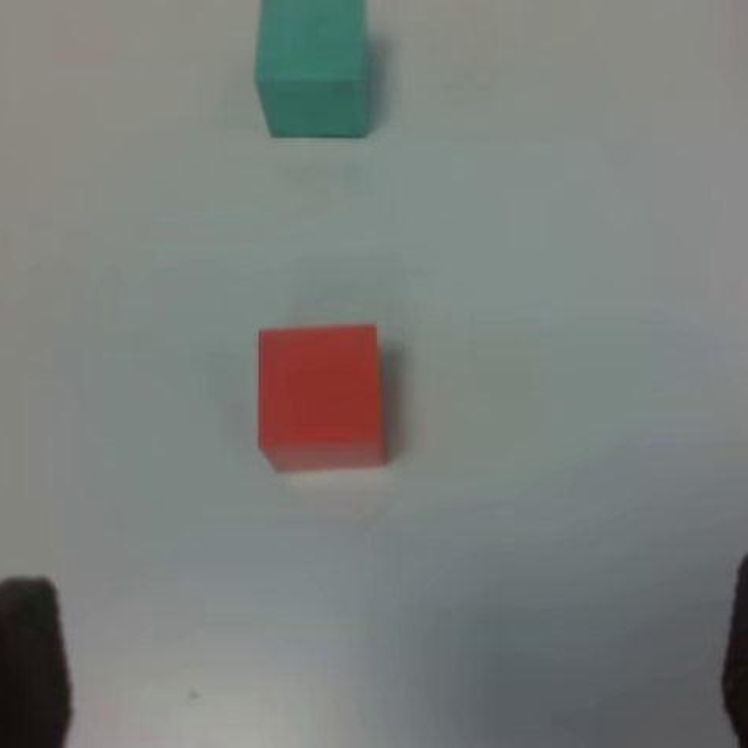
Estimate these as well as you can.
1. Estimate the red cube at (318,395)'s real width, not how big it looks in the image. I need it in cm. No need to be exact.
around 4 cm
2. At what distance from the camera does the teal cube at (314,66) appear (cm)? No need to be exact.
around 36 cm
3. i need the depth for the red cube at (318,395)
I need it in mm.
around 301 mm
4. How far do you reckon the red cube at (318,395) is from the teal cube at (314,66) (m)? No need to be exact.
around 0.14 m
